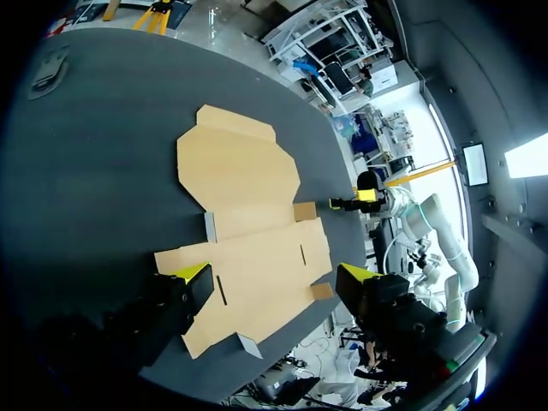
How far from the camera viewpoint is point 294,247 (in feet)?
1.122

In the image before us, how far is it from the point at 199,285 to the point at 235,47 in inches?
106.22

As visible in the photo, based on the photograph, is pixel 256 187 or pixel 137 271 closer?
pixel 137 271

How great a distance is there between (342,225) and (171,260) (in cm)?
49.6

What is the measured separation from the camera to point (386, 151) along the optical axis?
3600mm

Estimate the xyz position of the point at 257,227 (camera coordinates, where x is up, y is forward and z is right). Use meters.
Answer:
(-0.043, 0.287, -0.029)

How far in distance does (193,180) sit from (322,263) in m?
0.327

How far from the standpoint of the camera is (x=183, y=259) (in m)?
0.186

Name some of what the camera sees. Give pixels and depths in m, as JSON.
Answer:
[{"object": "box", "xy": [247, 223], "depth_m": 0.274}]

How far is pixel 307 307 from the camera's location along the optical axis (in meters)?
0.327

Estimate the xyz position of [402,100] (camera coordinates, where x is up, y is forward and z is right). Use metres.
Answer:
(2.704, 3.415, 3.437)

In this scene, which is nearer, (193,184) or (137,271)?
(137,271)

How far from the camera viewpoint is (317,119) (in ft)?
2.089

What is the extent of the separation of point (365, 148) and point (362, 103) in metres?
1.315

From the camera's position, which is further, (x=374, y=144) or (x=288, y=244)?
(x=374, y=144)

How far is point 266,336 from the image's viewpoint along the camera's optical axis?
0.762 feet

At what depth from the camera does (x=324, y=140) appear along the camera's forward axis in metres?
0.619

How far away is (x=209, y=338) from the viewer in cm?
17.1
